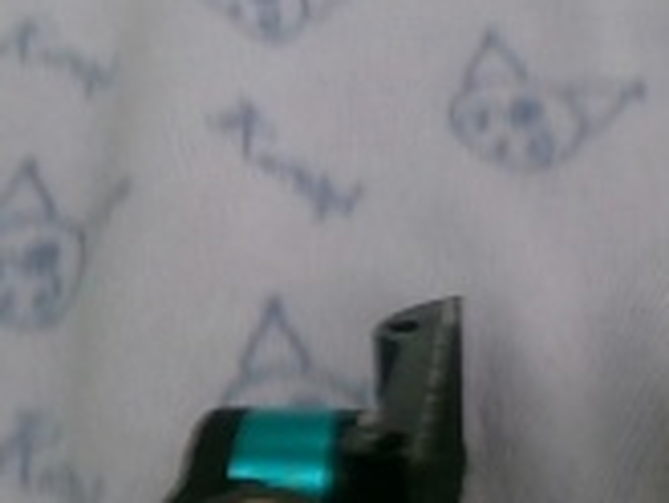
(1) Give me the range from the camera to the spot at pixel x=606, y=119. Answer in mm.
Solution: 137 mm
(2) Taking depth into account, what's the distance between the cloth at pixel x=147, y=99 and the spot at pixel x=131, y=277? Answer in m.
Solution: 0.036 m
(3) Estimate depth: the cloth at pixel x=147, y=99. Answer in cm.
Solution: 15.6 cm
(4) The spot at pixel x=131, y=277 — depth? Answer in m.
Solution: 0.135 m
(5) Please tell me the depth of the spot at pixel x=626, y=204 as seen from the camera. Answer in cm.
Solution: 12.7 cm
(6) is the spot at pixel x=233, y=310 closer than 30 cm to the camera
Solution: Yes
